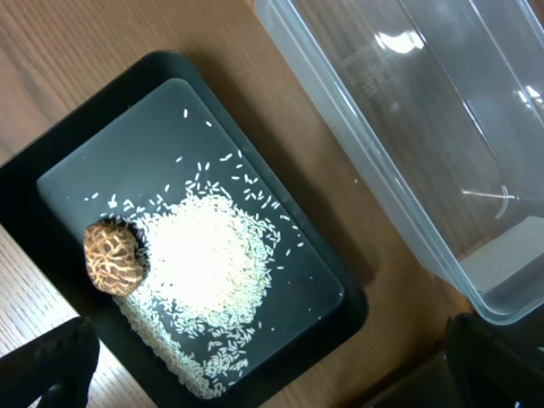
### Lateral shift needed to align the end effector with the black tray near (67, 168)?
Left: 7 inches

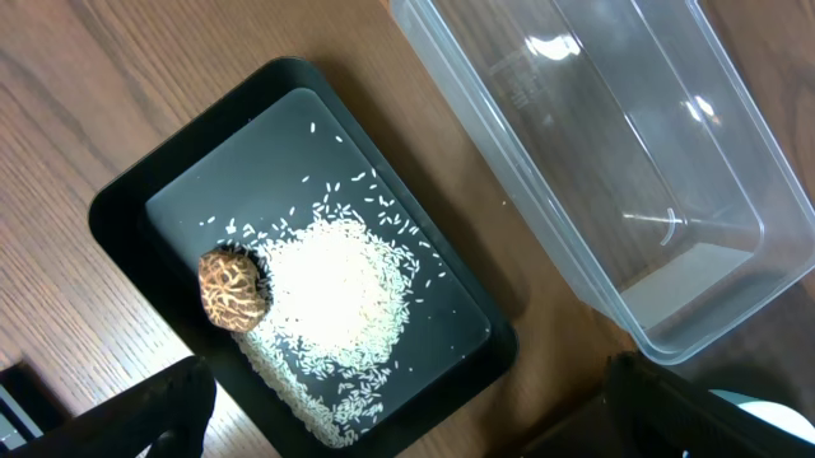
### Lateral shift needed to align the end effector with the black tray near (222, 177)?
Left: 6 inches

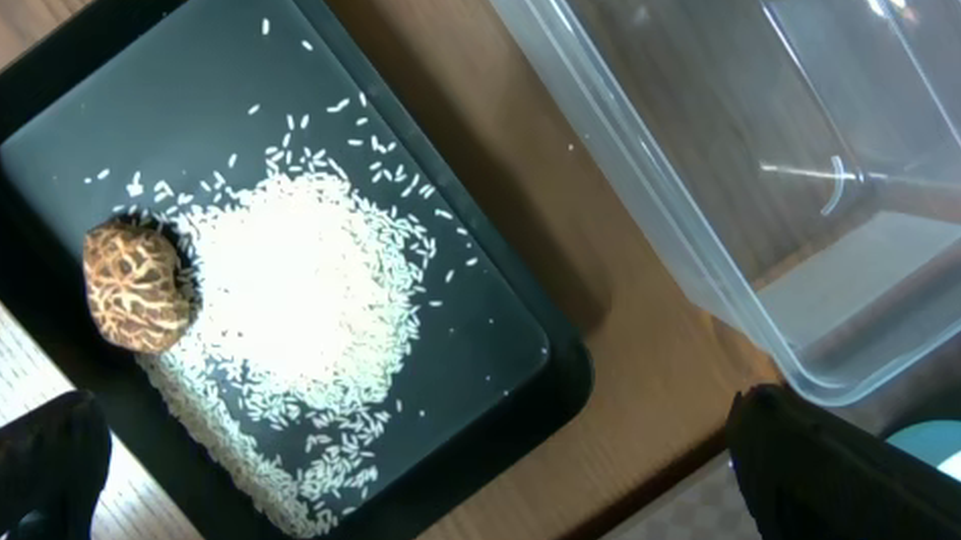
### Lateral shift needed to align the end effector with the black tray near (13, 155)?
Left: 8 inches

